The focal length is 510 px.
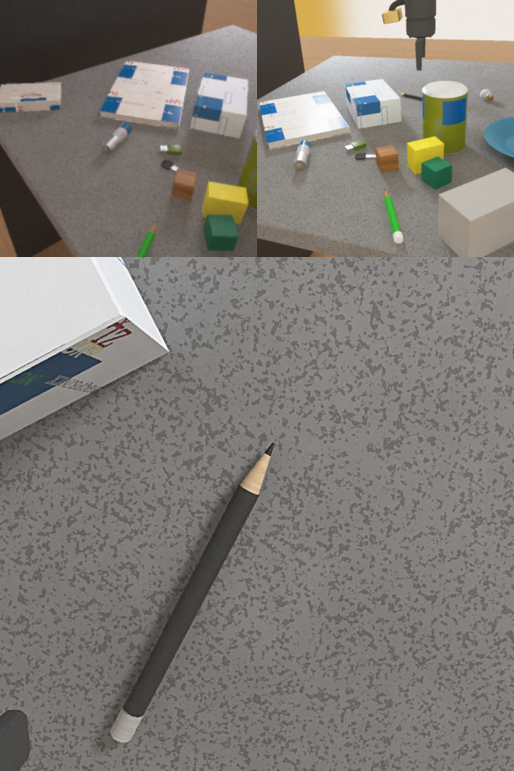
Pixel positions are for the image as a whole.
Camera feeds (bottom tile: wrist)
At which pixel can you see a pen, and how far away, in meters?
[191, 601], 0.172 meters

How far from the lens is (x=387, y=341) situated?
0.540ft

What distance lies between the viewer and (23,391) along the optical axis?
0.438 ft

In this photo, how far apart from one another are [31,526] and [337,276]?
0.434ft

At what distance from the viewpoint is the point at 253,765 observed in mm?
190

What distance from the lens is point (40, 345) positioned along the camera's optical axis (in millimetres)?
117

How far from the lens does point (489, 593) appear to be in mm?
177

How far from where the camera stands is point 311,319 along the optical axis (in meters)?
0.16

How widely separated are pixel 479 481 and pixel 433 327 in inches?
2.12

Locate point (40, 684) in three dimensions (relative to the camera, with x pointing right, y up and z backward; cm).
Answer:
(-7.9, -6.2, -18.7)

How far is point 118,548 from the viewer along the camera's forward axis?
0.18 meters

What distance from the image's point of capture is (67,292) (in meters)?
0.12

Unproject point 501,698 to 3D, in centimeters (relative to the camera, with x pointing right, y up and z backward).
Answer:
(9.0, -6.8, -18.4)
